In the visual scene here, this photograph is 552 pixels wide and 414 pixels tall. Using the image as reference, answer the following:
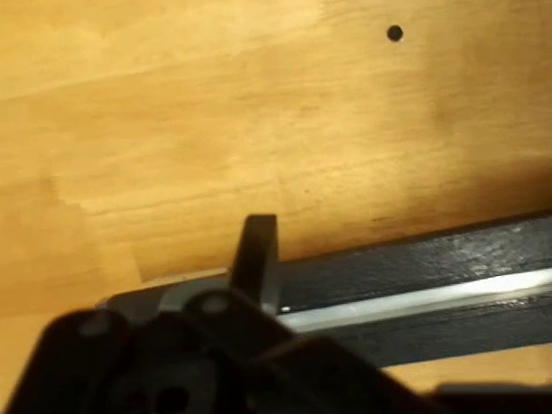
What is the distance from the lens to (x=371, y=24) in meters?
0.37

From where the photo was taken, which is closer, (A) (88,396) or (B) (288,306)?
(A) (88,396)

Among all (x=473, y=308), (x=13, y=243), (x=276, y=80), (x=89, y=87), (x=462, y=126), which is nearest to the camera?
(x=473, y=308)

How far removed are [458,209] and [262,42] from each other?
153 millimetres

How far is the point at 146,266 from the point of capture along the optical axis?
1.508 feet

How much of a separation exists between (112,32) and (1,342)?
0.822 ft

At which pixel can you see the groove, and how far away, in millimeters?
[477,290], 339 millimeters

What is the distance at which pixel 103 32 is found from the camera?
42.0cm

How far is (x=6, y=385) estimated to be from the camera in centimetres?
52.6

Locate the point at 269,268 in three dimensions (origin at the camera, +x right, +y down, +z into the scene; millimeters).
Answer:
(-1, 12, 134)

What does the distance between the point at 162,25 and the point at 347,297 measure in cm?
19.9

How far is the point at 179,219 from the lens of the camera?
44.2cm

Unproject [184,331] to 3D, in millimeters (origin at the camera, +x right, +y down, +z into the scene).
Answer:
(-15, 21, 115)

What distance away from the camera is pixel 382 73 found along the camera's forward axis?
37.6 centimetres

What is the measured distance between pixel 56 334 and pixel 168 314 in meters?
0.02

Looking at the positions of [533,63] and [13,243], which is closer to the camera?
[533,63]

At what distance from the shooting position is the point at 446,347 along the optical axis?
352 millimetres

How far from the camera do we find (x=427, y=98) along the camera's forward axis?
0.37 metres
